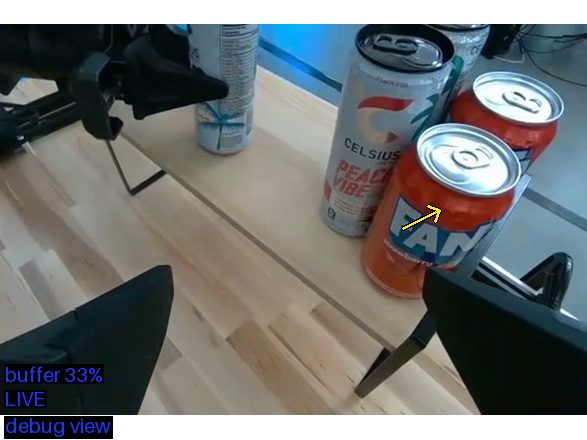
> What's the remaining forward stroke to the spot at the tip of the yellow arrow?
79 mm
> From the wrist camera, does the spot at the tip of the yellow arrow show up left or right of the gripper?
right
